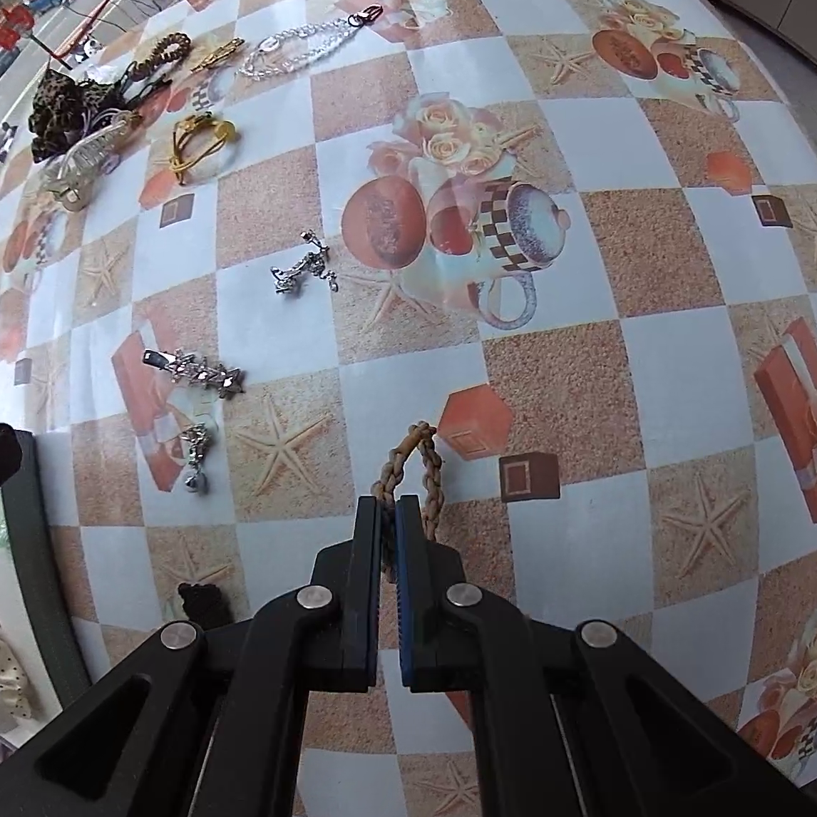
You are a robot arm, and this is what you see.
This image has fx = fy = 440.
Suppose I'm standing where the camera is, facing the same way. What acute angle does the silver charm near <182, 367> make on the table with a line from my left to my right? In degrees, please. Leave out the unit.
18

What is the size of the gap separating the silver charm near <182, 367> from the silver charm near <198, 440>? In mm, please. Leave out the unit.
17

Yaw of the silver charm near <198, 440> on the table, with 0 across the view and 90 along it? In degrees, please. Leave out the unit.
87

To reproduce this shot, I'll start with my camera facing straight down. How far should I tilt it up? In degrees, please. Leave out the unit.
10

